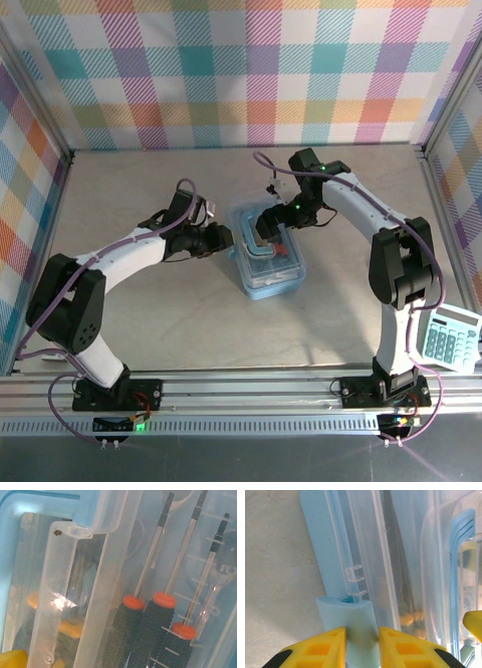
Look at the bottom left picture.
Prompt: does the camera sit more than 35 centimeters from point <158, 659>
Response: No

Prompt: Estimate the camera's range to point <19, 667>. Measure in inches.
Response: 3.5 inches

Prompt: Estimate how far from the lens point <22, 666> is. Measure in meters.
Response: 0.091 meters

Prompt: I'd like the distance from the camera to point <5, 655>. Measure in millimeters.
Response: 88 millimeters

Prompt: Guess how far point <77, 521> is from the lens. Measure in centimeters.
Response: 14.2 centimeters

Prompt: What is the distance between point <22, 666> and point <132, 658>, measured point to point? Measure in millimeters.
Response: 98 millimeters

